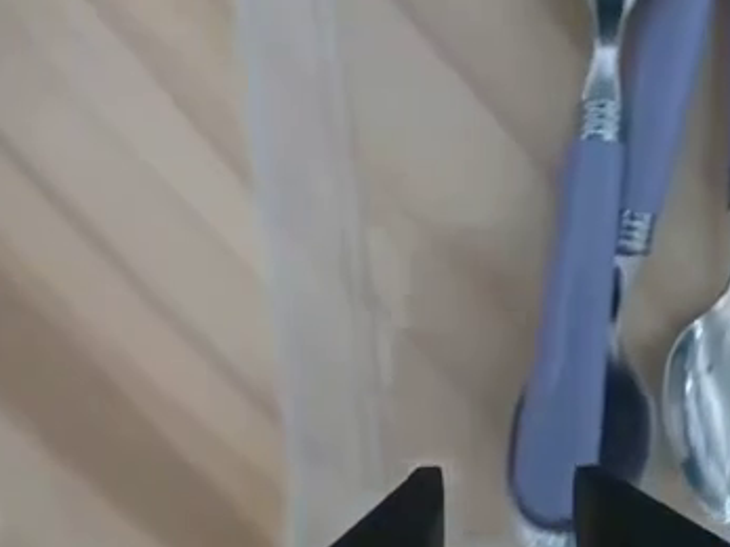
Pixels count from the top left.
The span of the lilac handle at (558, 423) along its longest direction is 9.4 cm.
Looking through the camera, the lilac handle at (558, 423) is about 16.7 cm away.
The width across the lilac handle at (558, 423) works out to 1.7 cm.
